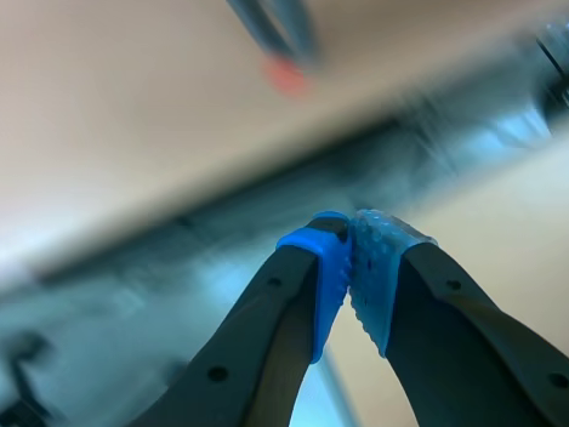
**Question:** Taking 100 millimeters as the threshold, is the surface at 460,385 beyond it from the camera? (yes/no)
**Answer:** No.

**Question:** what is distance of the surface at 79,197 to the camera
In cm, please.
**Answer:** 39.7 centimeters.

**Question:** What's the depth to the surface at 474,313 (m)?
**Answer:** 0.078 meters.

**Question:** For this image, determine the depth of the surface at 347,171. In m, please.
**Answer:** 0.358 meters.

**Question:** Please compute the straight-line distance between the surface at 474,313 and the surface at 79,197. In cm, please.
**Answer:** 37.8 centimeters.

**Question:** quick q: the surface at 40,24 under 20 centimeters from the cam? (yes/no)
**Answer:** No.

